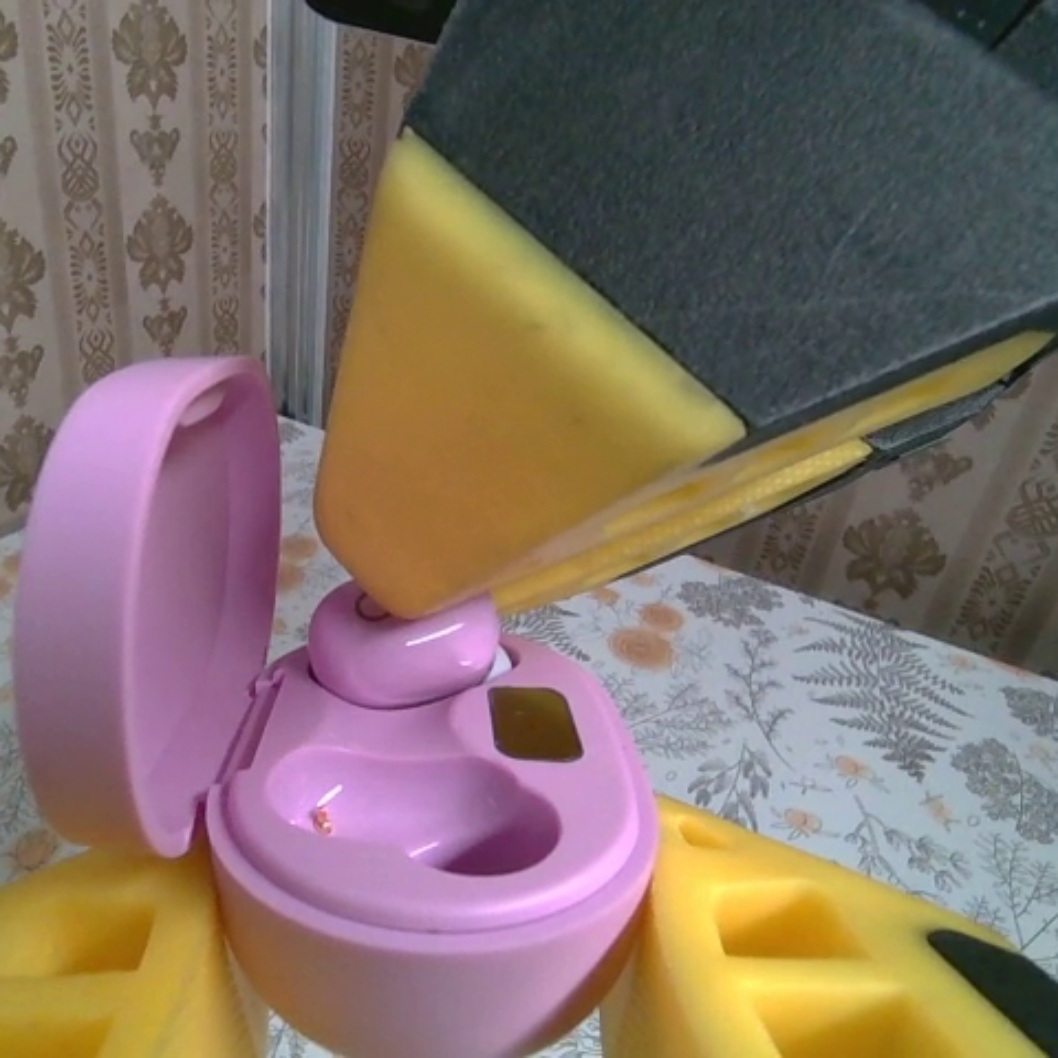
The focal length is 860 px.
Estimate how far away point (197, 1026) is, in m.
0.062
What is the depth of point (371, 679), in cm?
8.8
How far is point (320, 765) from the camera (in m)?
0.080
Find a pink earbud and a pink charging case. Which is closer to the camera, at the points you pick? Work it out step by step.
Pink earbud: pixel (402, 651), depth ≈ 8.8 cm
Pink charging case: pixel (439, 893), depth ≈ 6.1 cm
Comparison: 6.1 < 8.8
Closer: pink charging case
